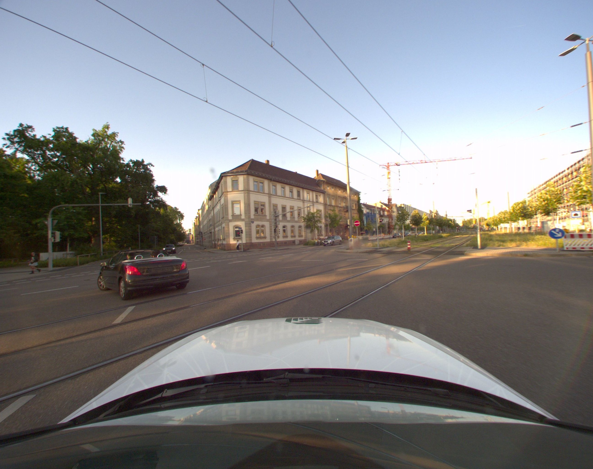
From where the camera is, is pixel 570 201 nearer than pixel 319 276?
No

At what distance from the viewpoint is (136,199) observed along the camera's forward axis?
107ft

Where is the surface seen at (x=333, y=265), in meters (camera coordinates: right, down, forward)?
(1.63, 1.58, 10.86)

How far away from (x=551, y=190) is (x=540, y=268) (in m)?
24.8

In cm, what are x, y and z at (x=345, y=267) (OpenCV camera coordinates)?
(202, 155, 1011)

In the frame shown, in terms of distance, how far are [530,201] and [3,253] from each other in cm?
9137

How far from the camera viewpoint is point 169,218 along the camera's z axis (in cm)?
6727

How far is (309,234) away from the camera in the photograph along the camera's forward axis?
49316 mm

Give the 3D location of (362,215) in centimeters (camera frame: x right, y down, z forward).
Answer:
(1948, -542, 7018)

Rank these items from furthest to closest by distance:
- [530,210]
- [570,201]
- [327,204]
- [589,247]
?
[327,204]
[530,210]
[570,201]
[589,247]

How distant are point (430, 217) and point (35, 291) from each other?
56.4 m

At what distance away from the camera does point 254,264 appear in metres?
13.5

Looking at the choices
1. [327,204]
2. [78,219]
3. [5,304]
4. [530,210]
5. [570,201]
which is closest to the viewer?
[5,304]

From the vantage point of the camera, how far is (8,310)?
5752 millimetres

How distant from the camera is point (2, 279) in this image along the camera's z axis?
47.1 ft

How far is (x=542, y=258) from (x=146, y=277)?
1606 centimetres

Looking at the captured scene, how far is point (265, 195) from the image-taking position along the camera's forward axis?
1508 inches

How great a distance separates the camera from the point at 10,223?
23.4 metres

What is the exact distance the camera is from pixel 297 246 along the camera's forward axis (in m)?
39.7

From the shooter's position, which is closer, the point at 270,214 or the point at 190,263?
the point at 190,263

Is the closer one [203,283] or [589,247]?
[203,283]

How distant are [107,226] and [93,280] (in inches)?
1303

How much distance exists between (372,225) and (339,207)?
1352cm
